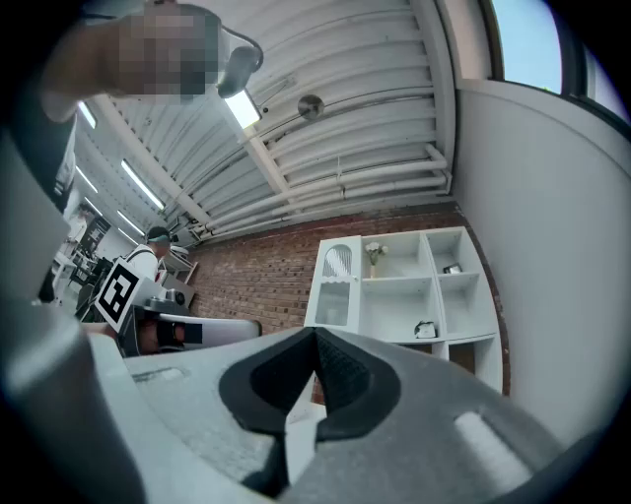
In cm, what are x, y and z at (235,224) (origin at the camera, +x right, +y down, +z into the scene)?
(-132.2, -41.2, 221.7)

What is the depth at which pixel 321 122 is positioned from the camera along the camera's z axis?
1300mm

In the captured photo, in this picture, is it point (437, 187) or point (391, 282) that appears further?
point (437, 187)

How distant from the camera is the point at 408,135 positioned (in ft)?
3.896

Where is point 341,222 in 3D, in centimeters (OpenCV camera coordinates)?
(29.2, -32.3, 172.1)

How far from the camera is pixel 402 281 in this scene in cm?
77.5

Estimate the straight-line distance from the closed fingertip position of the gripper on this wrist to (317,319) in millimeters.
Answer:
783

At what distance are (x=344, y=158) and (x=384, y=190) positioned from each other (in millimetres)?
633

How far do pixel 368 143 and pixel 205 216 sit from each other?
3288 mm

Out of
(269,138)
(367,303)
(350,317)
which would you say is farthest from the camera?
(269,138)

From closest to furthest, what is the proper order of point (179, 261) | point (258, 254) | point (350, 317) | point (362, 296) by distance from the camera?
point (350, 317) < point (362, 296) < point (258, 254) < point (179, 261)

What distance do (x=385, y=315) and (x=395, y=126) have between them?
5.817 ft

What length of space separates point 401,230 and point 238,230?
2326 millimetres

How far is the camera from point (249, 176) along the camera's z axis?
196.0 centimetres

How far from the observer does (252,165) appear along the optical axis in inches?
71.55

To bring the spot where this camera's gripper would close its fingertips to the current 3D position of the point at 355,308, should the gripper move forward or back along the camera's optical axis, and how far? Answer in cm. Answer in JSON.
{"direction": "forward", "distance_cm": 64.9}

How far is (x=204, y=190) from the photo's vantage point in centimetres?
226.1

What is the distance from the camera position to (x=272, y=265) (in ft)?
5.644

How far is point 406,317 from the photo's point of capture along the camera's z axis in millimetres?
833

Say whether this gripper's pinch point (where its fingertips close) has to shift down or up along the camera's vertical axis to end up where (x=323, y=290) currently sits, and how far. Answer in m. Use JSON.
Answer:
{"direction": "down", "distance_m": 0.200}

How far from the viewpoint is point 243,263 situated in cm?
198.7

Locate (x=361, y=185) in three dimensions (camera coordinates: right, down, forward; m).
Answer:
(0.477, -0.697, 1.487)

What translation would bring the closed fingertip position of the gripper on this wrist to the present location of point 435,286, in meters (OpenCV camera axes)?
(0.638, 0.143, 0.553)

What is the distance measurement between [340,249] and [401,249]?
476mm

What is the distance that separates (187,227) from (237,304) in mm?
2614

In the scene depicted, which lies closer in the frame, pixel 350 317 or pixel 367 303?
pixel 350 317
